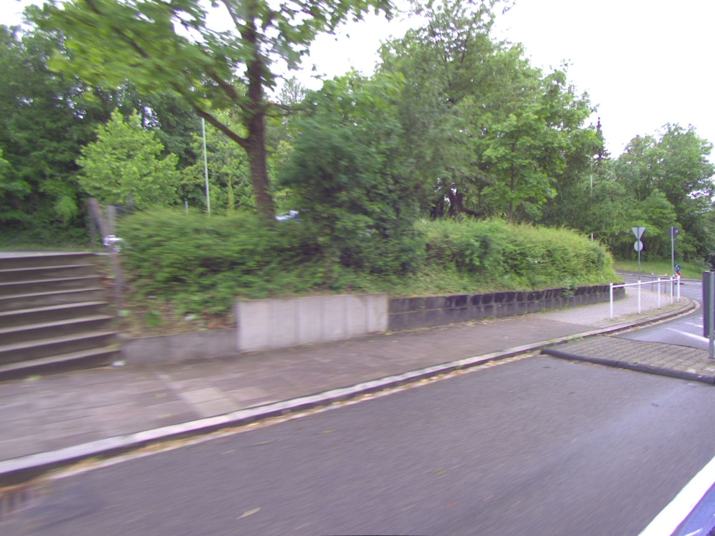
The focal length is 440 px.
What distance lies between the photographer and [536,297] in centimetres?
1200

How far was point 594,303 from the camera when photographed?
14145 millimetres

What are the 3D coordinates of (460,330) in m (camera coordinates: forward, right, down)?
(8.82, 2.06, 1.20)

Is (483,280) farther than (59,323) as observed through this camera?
Yes

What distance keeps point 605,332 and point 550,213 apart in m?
17.3

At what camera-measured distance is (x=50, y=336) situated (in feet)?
19.2

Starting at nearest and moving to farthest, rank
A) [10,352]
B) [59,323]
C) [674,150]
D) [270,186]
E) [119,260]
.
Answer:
1. [10,352]
2. [59,323]
3. [119,260]
4. [270,186]
5. [674,150]

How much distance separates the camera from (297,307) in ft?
24.0

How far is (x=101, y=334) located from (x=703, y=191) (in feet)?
197

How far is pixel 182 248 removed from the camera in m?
6.93

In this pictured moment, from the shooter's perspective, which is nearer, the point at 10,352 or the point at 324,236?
the point at 10,352

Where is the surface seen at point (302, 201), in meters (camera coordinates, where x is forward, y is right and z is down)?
(7.53, -0.92, -1.08)

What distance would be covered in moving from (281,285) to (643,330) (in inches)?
317

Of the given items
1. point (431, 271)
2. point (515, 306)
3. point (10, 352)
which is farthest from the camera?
point (515, 306)

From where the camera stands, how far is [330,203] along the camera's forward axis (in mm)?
7707

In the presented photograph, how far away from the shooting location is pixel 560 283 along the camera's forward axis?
13204 millimetres

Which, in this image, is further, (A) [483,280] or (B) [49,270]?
(A) [483,280]

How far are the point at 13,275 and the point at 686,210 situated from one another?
5893cm

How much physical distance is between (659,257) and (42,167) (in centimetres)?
6352

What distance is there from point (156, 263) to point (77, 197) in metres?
50.0

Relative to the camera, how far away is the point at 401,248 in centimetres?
948

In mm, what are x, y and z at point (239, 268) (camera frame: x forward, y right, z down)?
(7543, -1978, 10)

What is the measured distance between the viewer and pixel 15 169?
41691mm
